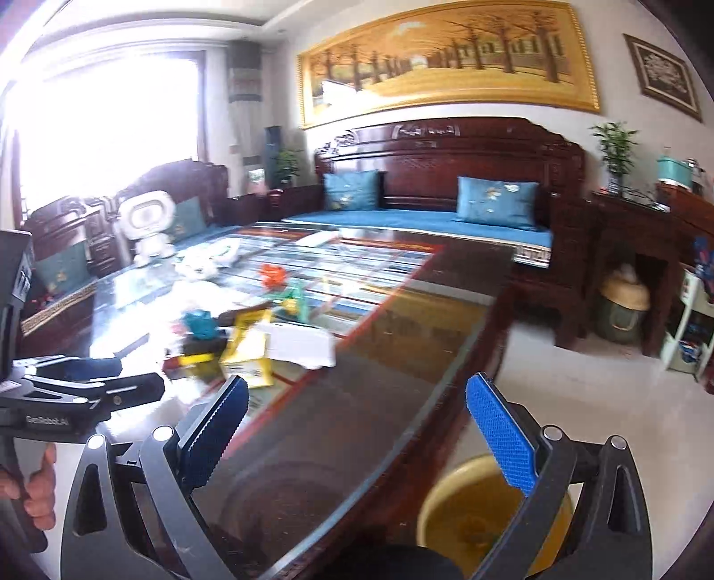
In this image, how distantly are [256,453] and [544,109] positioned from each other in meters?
1.98

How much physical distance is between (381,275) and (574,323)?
39.83 inches

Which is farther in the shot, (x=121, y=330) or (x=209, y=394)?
(x=121, y=330)

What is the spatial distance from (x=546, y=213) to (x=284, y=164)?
2.15m

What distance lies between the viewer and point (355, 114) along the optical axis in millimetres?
1883

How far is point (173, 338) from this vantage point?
0.32m

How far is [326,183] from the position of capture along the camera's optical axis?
6.980 ft

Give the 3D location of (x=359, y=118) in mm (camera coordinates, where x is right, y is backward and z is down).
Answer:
(34, -1883, -1480)

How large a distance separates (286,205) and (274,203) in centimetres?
9.5

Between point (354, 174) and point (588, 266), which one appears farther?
point (354, 174)

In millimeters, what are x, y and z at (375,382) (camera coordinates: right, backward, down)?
(22, -281, 88)

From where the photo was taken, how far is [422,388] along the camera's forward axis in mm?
267

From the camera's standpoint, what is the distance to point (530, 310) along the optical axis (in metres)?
1.31

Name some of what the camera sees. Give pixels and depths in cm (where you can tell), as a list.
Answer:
- carved wooden sofa (450, 151): 153.3 cm
- long gold-framed painting (446, 58)

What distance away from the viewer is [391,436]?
0.22m

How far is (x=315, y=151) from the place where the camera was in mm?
2239

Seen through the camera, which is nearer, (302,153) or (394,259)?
(394,259)

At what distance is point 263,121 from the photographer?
229.6 centimetres
